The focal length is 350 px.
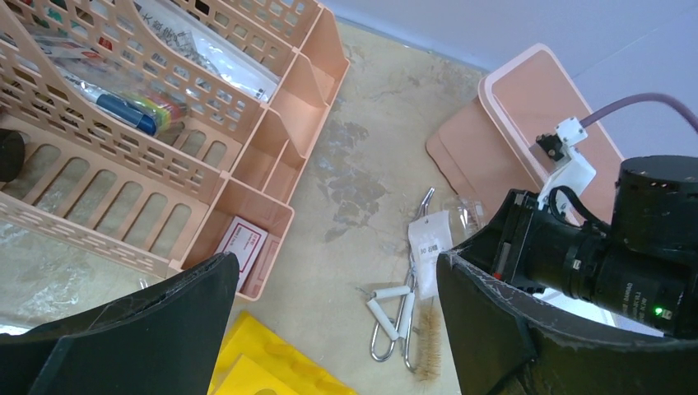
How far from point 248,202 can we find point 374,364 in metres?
0.228

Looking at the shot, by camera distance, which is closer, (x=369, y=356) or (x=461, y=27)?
(x=369, y=356)

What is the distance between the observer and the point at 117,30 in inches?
11.56

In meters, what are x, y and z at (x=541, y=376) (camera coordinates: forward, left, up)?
(0.067, -0.036, -0.034)

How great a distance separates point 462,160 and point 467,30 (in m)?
0.279

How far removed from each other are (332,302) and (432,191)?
0.223m

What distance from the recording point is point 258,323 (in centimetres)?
33.6

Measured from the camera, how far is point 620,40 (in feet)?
2.203

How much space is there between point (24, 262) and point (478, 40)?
27.23 inches

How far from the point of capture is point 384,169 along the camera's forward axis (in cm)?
48.5

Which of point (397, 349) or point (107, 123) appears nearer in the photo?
point (107, 123)

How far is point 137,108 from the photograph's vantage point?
26.2 cm

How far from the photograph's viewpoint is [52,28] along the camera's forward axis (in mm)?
309

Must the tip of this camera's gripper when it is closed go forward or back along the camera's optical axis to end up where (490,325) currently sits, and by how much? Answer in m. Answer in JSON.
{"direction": "back", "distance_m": 0.057}

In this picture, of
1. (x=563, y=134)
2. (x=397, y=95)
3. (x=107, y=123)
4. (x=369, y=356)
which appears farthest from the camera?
(x=397, y=95)

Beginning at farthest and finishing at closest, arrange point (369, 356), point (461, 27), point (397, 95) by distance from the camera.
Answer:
point (461, 27), point (397, 95), point (369, 356)

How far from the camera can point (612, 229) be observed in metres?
0.252

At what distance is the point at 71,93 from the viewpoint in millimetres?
241

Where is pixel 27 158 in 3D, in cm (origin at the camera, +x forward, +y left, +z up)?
(29.6, 27.7, 3.6)

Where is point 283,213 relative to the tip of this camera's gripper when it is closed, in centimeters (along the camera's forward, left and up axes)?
(16.7, 5.5, 1.4)

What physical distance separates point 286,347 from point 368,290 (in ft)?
0.387

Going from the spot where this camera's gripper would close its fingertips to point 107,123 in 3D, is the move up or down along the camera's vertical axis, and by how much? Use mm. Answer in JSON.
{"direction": "up", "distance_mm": 83}

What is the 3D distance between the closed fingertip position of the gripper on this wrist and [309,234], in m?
0.259

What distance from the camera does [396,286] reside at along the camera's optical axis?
0.427 metres

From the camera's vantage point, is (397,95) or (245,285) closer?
(245,285)

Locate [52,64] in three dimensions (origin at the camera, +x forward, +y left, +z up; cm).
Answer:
(22.1, 19.1, 8.6)

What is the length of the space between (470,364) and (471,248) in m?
0.268
